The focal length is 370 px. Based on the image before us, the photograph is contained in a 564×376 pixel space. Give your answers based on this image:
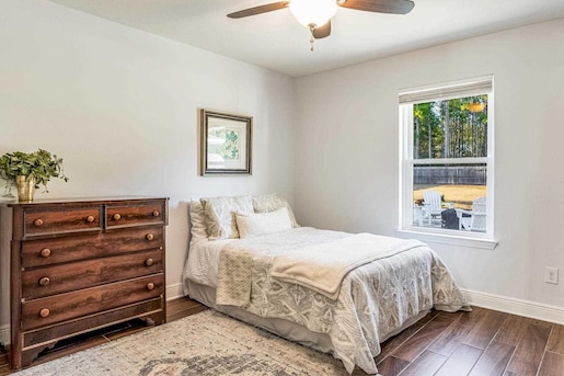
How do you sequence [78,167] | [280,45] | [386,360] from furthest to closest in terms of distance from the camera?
[280,45] → [78,167] → [386,360]

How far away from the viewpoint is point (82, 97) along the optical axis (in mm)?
2857

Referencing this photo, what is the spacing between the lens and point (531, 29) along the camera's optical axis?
2934 mm

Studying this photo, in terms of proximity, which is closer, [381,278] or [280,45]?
[381,278]

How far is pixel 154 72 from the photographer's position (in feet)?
10.8

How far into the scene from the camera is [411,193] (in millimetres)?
3742

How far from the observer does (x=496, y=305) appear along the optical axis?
314cm

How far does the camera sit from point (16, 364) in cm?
218

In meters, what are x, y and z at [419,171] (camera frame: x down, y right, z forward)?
(-0.16, 1.38, 3.68)

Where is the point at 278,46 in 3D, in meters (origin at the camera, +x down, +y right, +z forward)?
(-1.34, -0.03, 3.51)

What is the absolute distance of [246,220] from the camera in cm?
343

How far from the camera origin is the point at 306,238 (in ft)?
10.9

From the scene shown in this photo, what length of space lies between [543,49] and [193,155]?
10.2 ft

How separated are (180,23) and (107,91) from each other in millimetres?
799

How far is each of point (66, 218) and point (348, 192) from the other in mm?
2765

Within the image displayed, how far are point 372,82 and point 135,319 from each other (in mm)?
3157

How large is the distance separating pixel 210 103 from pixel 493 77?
102 inches

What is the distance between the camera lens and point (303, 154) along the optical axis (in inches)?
181

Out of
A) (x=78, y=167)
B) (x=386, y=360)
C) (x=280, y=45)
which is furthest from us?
(x=280, y=45)

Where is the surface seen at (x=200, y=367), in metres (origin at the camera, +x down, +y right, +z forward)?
(1.05, -0.47, 2.18)

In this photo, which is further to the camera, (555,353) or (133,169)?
(133,169)

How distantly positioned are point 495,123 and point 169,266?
124 inches

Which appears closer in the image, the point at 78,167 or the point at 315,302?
the point at 315,302
